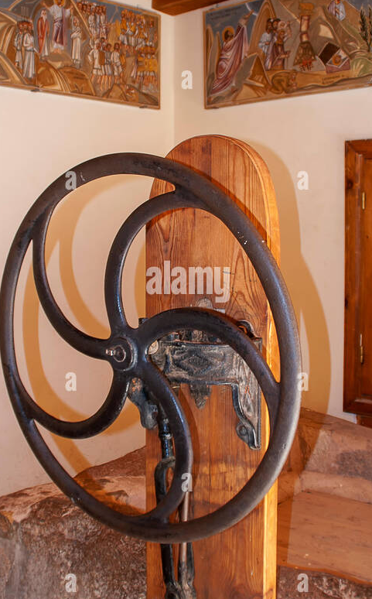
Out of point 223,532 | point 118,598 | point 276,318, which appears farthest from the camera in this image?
point 118,598

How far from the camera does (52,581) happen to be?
216cm

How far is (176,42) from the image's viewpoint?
5297 mm

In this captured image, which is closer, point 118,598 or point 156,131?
point 118,598

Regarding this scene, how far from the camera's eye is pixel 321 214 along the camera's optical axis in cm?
455

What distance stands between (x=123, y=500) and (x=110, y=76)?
10.8 ft

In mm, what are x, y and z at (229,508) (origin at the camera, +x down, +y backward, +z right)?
(347, -1277, 72)

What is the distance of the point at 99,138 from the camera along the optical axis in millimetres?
4808

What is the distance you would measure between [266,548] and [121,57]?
156 inches

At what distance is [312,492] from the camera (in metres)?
2.80

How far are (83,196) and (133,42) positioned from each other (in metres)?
1.08

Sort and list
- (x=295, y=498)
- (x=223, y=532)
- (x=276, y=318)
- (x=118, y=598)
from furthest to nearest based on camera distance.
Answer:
(x=295, y=498) > (x=118, y=598) > (x=223, y=532) > (x=276, y=318)

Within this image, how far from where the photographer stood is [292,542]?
2272mm

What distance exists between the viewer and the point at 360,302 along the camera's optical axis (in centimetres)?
440

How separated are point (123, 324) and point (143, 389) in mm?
128

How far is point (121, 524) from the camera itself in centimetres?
143

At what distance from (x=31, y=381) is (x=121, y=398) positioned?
3098mm

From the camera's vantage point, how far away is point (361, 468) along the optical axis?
287 centimetres

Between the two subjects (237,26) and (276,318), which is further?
(237,26)

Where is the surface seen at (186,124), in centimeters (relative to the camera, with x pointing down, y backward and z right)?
(-118, -526, 1)

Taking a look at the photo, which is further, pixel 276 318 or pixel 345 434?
pixel 345 434

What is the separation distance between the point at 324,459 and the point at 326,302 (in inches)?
67.9

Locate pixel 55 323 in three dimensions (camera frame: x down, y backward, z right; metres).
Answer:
(0.05, -1.58, -0.27)
